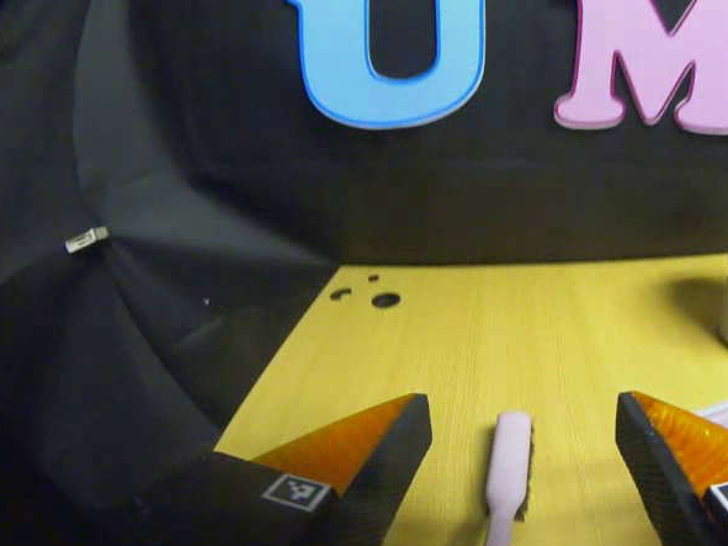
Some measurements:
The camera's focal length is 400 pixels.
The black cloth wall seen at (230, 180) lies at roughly 743 mm from the camera.
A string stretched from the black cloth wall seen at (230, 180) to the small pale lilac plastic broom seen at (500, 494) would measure 721 mm.
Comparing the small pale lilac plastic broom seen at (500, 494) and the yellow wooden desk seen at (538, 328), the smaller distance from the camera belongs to the small pale lilac plastic broom.
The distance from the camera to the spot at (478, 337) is 589 mm.
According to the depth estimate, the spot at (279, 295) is 880 mm from the camera.
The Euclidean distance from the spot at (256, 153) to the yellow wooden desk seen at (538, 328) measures 600 mm.
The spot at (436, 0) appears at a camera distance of 442 mm.
